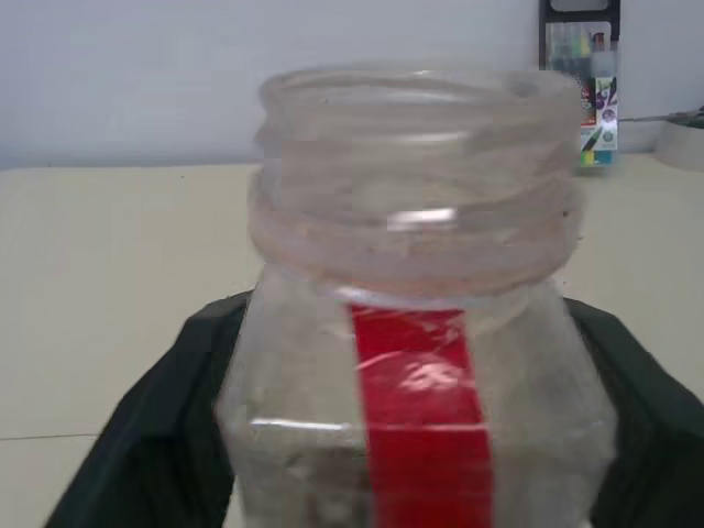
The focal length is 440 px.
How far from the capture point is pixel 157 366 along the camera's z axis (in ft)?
0.212

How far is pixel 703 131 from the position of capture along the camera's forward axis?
0.450 m

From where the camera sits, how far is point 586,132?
426mm

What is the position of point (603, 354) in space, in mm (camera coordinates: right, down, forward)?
(41, 14, 70)

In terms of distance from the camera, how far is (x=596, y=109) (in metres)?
0.430

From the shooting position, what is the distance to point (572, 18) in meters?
0.438

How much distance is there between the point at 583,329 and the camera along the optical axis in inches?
2.95

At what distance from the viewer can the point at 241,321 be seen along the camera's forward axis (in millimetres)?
73

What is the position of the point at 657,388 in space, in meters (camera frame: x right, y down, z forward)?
(0.045, 0.018, 0.064)

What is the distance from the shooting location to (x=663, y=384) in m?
0.064

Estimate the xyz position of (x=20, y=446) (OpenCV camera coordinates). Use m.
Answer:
(-0.144, 0.078, 0.185)

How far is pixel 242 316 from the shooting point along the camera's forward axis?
0.076m
